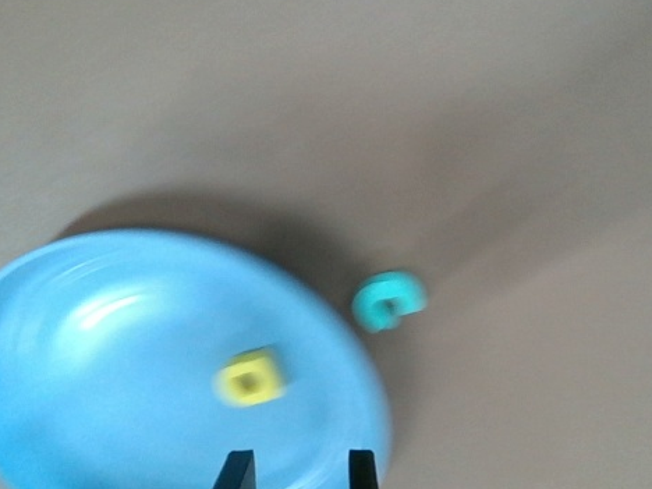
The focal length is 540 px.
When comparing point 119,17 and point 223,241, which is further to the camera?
point 223,241

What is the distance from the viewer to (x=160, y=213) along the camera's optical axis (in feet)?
0.74

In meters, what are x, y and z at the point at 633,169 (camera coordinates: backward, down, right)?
(-0.202, -0.028, 0.116)

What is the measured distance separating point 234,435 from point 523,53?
0.691ft

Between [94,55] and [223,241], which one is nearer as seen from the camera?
[94,55]

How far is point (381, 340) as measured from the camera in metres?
0.24

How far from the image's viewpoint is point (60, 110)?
0.689 feet

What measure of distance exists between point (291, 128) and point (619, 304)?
0.15 meters

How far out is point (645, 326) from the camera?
0.23 m

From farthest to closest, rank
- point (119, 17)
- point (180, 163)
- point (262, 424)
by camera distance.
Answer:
point (262, 424) → point (180, 163) → point (119, 17)

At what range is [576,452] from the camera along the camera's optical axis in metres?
0.26

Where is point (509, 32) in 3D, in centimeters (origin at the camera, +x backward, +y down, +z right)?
(-18.7, -7.2, 6.2)

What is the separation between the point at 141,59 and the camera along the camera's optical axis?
200mm

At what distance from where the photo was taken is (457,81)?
0.638ft

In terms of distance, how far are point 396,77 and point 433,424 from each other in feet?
0.54

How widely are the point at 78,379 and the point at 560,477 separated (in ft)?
0.81

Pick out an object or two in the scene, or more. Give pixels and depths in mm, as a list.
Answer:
- blue plate [95, 396]: 260 mm

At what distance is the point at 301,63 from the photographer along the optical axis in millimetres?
196
